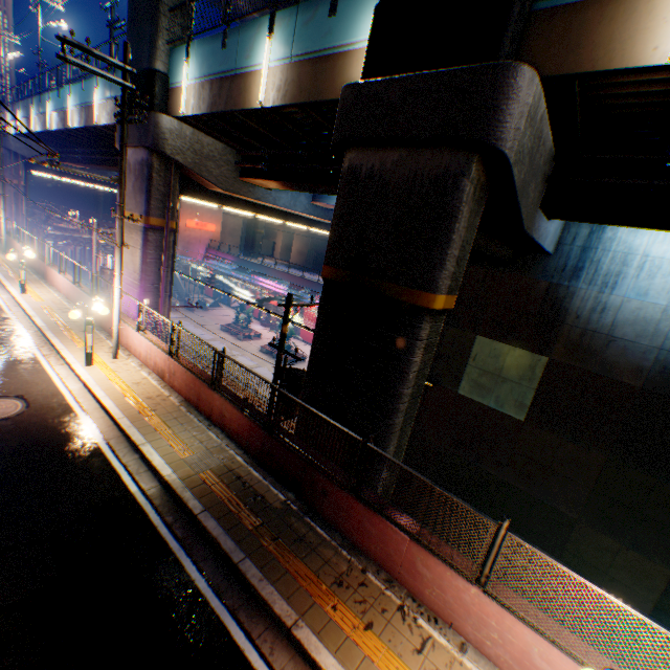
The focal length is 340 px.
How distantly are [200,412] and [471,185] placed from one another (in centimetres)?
926

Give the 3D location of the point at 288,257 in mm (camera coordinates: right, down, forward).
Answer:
(-10030, -16792, 72125)

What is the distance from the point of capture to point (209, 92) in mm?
12461

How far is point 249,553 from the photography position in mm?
6152

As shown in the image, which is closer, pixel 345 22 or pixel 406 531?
pixel 406 531

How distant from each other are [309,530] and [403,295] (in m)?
5.32

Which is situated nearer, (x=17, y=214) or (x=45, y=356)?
(x=45, y=356)

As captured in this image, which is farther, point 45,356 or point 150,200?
point 150,200

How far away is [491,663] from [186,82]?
18985mm

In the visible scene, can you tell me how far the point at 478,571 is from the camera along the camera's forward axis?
5.38 m

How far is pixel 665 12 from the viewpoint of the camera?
201 inches

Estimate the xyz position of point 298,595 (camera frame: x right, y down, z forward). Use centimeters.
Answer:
(-61, 436, 562)

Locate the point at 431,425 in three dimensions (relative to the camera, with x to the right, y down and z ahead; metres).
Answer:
(5.04, 4.71, 17.44)

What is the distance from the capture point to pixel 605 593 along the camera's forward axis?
4.18 meters

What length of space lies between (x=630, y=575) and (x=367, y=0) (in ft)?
68.4

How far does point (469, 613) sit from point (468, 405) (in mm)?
11689

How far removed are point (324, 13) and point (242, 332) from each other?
98.3 feet

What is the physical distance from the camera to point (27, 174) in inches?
1375

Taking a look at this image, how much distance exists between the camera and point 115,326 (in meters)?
12.0

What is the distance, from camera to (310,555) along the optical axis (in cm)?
636

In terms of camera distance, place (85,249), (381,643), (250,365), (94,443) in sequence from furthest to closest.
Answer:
(85,249)
(250,365)
(94,443)
(381,643)

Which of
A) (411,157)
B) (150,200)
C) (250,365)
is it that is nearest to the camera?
(411,157)

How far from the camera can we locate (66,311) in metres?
16.0
